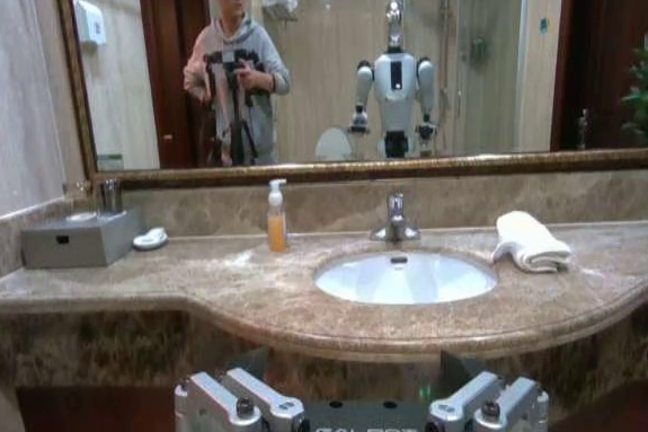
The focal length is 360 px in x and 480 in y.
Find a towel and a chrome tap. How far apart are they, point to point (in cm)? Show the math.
Towel: pixel (530, 243), depth ~ 85.1 cm
Chrome tap: pixel (393, 217), depth ~ 103.2 cm
Offset in the image plane ~ 29.8 cm
Depth offset = 103.2 - 85.1 = 18.1 cm
Straight-line distance = sqrt(offset in the image plane**2 + depth offset**2) = sqrt(29.8**2 + 18.1**2) = 34.9 cm
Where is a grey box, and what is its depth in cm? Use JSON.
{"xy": [78, 238], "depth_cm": 101.5}
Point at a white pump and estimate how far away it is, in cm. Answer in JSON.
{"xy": [276, 197], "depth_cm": 106.0}
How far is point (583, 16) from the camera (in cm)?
195.4
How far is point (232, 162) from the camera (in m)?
2.128
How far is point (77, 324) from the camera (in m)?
0.919
